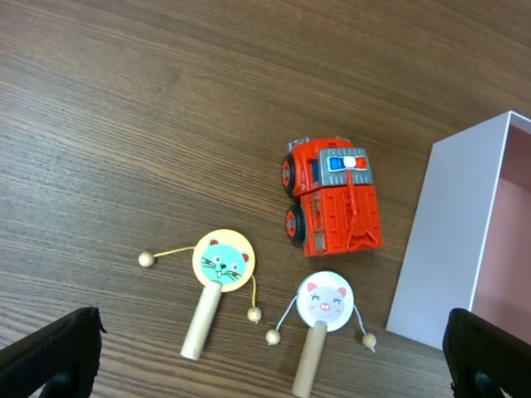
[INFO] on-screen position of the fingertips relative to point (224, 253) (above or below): Below.
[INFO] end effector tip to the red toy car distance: 17 cm.
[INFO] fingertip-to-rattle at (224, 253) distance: 20 cm.
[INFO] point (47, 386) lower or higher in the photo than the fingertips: Lower.
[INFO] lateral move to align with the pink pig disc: 4 cm right.
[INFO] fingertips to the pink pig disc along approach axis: 16 cm.
